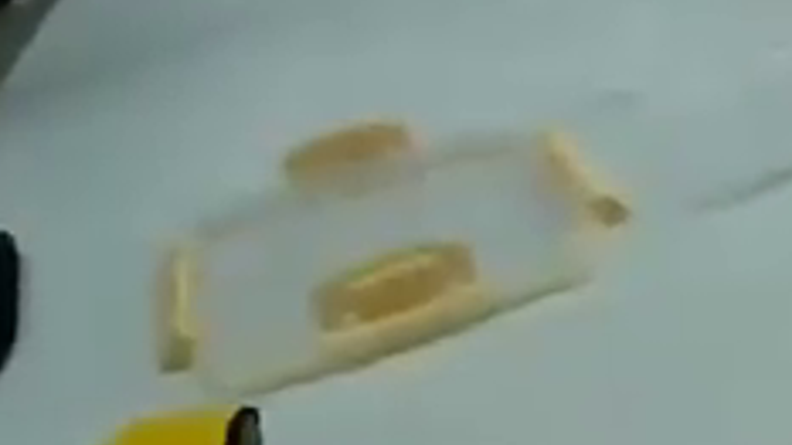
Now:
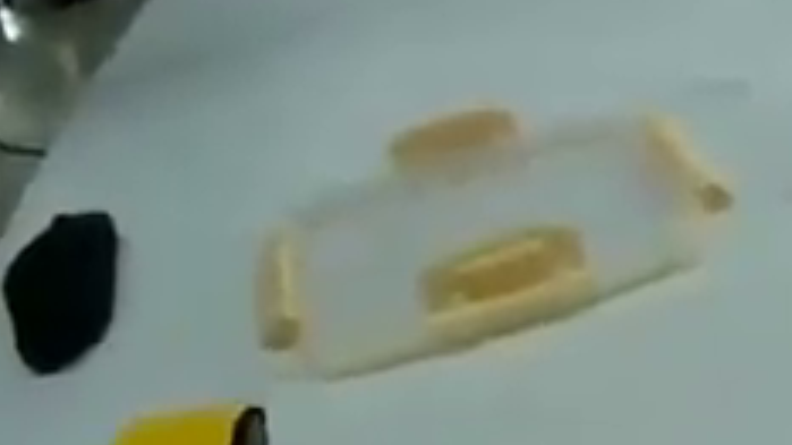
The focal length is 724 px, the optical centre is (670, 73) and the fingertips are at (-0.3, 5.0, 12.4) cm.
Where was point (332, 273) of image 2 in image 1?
[229, 289]
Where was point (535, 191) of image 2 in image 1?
[429, 206]
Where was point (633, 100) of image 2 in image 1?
[534, 114]
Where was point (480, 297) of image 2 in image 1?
[373, 316]
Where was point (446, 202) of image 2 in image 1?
[342, 215]
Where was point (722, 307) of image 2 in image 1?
[617, 321]
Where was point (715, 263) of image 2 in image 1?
[609, 276]
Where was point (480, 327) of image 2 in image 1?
[374, 345]
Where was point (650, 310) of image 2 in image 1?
[548, 323]
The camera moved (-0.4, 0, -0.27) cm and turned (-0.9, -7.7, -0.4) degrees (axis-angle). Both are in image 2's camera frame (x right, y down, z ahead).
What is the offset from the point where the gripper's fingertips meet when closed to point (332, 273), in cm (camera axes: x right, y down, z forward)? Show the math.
In image 1: (229, 289)
Lens distortion: too large to triangulate
Depth ≈ 27.8 cm
Right of the camera ≈ -14.5 cm
Down from the camera ≈ 8.6 cm
From the fingertips = (right, down, depth) − fingertips = (-14.5, 8.6, 27.8) − (-0.3, 5.0, 12.4) = (-14.2, 3.6, 15.4) cm
Between the fingers? no
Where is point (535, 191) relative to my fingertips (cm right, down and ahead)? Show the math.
In image 1: (429, 206)
Lens distortion: small
Corrected for the turn = (429, 206) rotated by (0.9, 7.7, 0.4) degrees = (533, 189)
Disparity in x = 533 − 535 = -2 px, too small to triangulate
Depth ≈ 32.2 cm
Right of the camera ≈ -6.1 cm
Down from the camera ≈ 5.4 cm
From the fingertips = (right, down, depth) − fingertips = (-6.1, 5.4, 32.2) − (-0.3, 5.0, 12.4) = (-5.8, 0.4, 19.8) cm
Between the fingers? no
